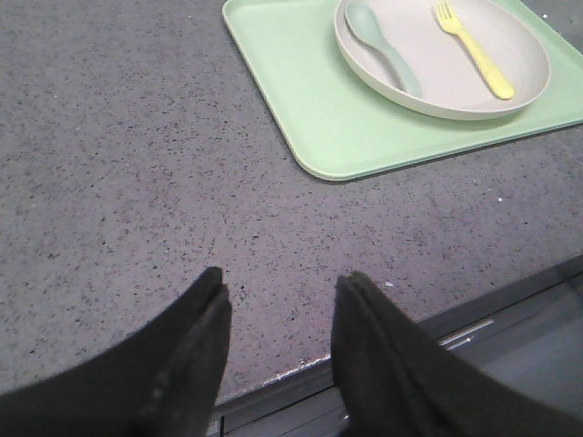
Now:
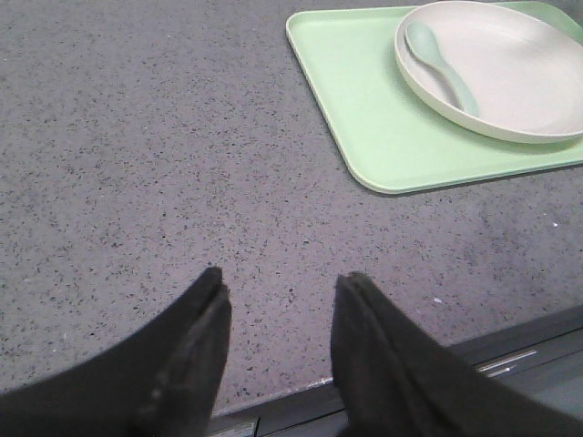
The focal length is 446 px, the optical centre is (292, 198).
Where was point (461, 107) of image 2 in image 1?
[404, 89]
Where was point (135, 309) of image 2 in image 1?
[77, 321]
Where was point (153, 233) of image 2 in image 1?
[92, 240]
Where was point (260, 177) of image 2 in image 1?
[204, 173]
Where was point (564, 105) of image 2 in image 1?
[503, 79]
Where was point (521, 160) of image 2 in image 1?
[465, 138]
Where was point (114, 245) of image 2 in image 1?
[50, 256]
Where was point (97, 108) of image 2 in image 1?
[23, 111]
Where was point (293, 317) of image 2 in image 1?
[246, 314]
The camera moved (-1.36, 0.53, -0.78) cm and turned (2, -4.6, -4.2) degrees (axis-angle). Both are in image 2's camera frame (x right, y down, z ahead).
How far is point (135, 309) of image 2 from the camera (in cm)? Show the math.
Match in image 1: (77, 321)
Lens distortion: small
Without the rotation = (77, 321) rotated by (-2, 4.6, 4.2) degrees = (109, 319)
Disparity in x = 109 - 135 = -26 px
Pixels from centre = 109 - 292 = -183 px
Depth = (focal length * move right - pixels from centre * move ahead) / disparity = (446 * (-1.36) - (-183) * (-0.78)) / (-26) = (-606.56 - 142.74) / (-26) = -749.3 / (-26) = 28.8 cm
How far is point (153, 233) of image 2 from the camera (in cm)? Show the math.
Match in image 1: (92, 240)
Lens distortion: small
Without the rotation = (92, 240) rotated by (-2, 4.6, 4.2) degrees = (130, 241)
Disparity in x = 130 - 153 = -23 px
Pixels from centre = 130 - 292 = -162 px
Depth = (focal length * move right - pixels from centre * move ahead) / disparity = (446 * (-1.36) - (-162) * (-0.78)) / (-23) = (-606.56 - 126.36) / (-23) = -732.92 / (-23) = 31.9 cm
